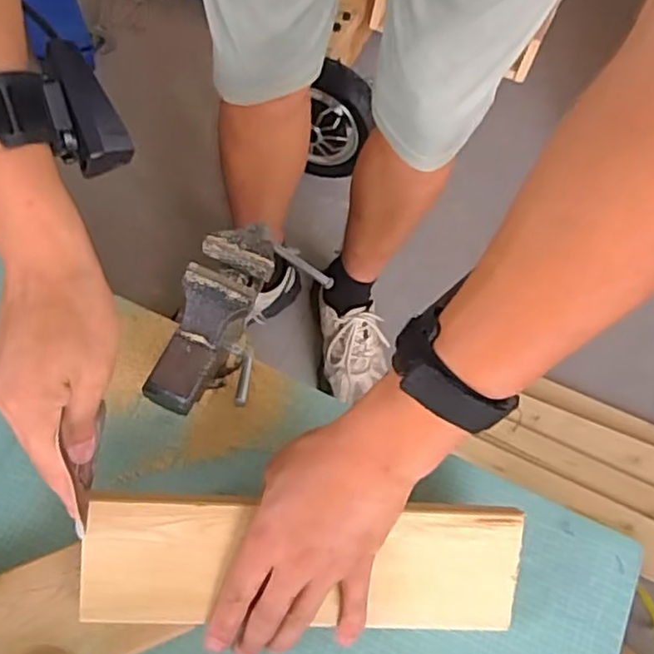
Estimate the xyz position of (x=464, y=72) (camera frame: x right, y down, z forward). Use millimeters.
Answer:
(118, -223, 613)

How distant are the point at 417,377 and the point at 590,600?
0.875 feet

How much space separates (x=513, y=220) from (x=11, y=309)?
0.25 m

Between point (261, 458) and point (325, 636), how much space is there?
0.424ft

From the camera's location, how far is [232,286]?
44.3cm

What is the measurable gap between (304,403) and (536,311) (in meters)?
0.23

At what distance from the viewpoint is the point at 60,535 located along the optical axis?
436 millimetres

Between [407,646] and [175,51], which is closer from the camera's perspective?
[407,646]

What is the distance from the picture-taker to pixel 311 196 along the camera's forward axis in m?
1.24

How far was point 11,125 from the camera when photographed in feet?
1.02

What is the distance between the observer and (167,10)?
1.47 metres

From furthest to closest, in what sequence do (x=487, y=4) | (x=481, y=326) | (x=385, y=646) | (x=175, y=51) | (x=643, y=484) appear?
(x=175, y=51) → (x=643, y=484) → (x=487, y=4) → (x=385, y=646) → (x=481, y=326)

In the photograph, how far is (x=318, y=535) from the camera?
0.38 meters

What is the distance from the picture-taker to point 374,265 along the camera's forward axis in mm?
925

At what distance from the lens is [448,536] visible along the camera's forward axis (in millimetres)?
439

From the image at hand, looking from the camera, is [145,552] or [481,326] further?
[145,552]

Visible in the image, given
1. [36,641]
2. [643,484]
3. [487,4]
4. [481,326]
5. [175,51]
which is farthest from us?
[175,51]

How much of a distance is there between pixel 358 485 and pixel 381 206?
0.52m

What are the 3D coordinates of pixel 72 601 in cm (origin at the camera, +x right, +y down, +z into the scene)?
(-16.8, 18.2, 40.8)

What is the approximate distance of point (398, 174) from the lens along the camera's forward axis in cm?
79.1

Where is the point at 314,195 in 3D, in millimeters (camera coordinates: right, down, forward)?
(-28, -242, 1236)

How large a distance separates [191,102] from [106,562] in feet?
4.24

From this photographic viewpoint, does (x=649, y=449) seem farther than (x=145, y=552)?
Yes
